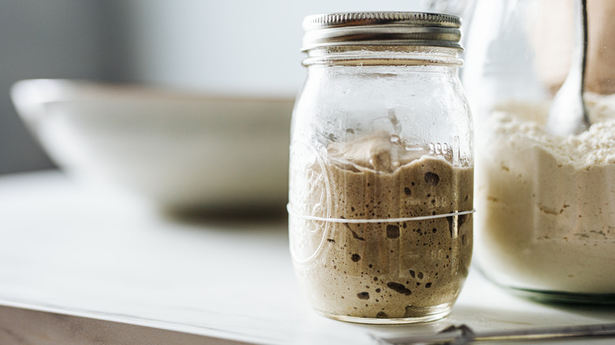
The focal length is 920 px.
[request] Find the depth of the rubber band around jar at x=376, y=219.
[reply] Around 39.4 centimeters.
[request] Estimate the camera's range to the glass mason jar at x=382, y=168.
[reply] Around 39.3 centimeters.
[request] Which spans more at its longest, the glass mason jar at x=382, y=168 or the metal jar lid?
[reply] The glass mason jar.
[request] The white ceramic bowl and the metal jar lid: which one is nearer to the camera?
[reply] The metal jar lid.
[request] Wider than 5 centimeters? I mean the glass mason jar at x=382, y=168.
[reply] Yes.
